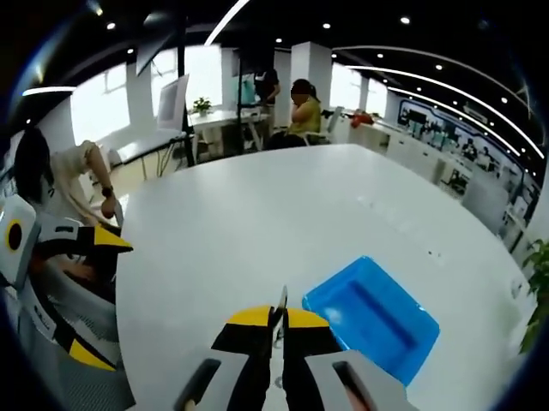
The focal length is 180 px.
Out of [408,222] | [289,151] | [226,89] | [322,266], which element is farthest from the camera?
[226,89]

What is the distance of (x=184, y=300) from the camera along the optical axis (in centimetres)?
21.8

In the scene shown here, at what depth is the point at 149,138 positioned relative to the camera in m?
0.610

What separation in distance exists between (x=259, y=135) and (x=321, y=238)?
229.8cm

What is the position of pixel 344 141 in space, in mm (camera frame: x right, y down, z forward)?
(1144, -1304, 2731)

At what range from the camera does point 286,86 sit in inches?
149.02

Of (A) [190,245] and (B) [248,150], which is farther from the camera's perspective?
(B) [248,150]

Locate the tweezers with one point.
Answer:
(279,311)

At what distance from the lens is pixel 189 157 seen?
75.8cm

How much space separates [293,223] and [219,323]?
0.774ft

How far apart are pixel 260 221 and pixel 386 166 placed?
26.85 inches

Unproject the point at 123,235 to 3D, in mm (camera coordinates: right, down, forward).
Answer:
(-354, 38, 306)

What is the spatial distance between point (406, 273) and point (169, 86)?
3.395ft

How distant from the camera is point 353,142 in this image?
2701mm

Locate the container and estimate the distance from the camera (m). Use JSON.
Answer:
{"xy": [373, 319], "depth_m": 0.200}

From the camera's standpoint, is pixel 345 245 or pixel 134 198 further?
pixel 134 198

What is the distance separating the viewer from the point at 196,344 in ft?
0.560

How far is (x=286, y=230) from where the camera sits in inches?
13.65

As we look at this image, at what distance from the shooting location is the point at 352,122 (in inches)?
96.48
